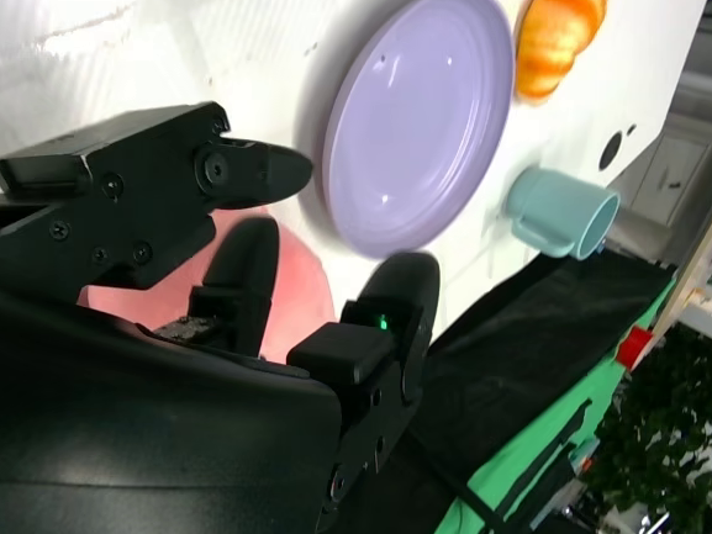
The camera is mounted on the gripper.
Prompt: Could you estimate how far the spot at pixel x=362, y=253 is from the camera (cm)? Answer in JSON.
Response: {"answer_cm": 35.4}

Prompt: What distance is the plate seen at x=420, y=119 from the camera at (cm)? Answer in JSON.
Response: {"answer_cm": 37.0}

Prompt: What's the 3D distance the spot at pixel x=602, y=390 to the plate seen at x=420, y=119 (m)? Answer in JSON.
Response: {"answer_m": 1.024}

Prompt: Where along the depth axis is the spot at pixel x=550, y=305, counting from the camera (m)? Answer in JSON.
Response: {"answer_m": 1.030}

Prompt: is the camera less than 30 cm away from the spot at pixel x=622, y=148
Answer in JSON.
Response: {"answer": false}

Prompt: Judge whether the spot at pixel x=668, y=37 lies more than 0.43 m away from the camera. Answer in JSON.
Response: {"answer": true}

